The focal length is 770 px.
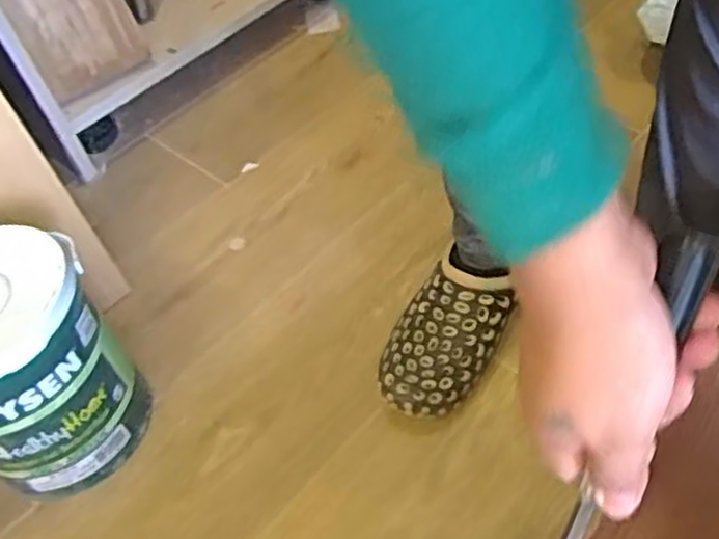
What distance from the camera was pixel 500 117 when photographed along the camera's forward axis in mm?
279

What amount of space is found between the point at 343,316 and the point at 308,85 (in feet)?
1.548

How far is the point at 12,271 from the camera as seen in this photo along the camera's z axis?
2.311 ft

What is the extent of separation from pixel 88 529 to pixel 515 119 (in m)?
0.651

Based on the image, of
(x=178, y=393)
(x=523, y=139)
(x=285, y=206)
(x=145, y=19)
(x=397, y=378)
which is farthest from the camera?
(x=145, y=19)

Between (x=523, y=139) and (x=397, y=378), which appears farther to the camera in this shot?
(x=397, y=378)

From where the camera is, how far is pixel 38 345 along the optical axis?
66.3 centimetres

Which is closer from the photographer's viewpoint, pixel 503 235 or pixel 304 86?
pixel 503 235

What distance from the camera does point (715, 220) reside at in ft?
2.021

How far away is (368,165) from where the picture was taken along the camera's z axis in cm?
103.1

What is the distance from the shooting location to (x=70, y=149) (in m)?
1.048

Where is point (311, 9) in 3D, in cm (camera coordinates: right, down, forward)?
(-7.9, -43.6, 127.4)

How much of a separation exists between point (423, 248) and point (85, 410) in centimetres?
40.6

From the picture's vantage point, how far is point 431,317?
783 millimetres

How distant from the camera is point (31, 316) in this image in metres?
0.669

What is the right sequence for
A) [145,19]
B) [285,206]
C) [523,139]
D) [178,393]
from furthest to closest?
[145,19]
[285,206]
[178,393]
[523,139]

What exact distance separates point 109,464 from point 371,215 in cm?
40.8

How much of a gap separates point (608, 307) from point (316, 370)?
572 millimetres

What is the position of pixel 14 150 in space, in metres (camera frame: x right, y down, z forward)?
(-0.341, -0.120, 0.785)

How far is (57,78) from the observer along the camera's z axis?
105.3 centimetres

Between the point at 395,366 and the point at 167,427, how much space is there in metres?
0.247

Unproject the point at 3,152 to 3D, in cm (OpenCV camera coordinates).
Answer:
(-34.8, -11.7, 77.9)

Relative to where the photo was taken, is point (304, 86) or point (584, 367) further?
point (304, 86)
